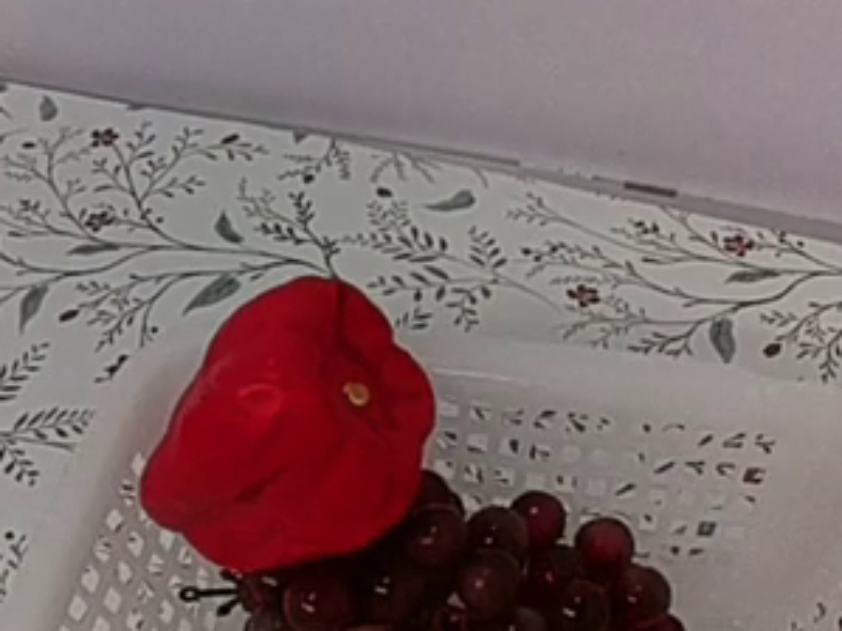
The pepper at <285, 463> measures 3 inches across.
